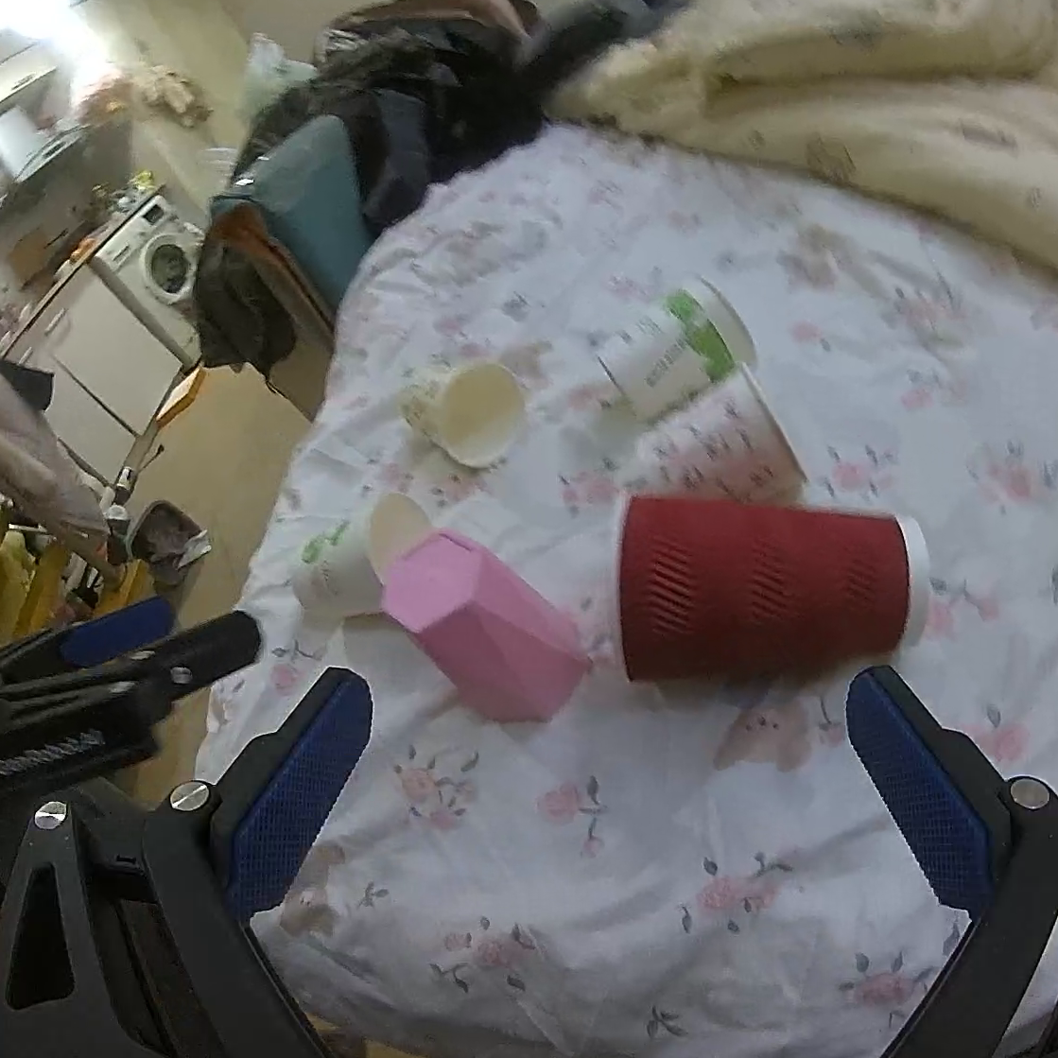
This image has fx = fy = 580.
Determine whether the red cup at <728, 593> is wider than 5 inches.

No.

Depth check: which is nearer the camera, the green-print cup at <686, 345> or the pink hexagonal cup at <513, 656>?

The pink hexagonal cup.

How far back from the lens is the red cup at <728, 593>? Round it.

About 8 inches.

